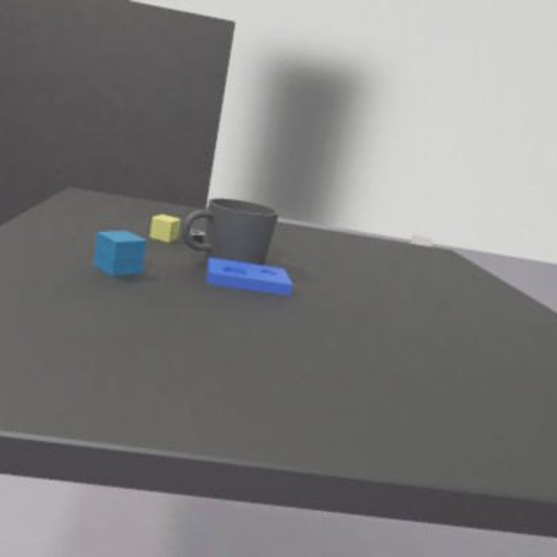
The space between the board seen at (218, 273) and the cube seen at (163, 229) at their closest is 0.120 metres.
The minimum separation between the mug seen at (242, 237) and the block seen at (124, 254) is 0.080 metres.
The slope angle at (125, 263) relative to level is 90 deg.
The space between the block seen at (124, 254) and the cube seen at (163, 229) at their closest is 0.146 metres.
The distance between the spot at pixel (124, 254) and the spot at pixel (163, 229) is 0.195 metres.
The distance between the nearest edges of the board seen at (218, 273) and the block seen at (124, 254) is 0.079 metres.
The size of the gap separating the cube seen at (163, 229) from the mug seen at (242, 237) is 0.061 metres.
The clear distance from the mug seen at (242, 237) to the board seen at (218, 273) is 0.013 metres.
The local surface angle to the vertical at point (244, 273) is 83 deg.
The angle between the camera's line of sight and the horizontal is 16 deg.
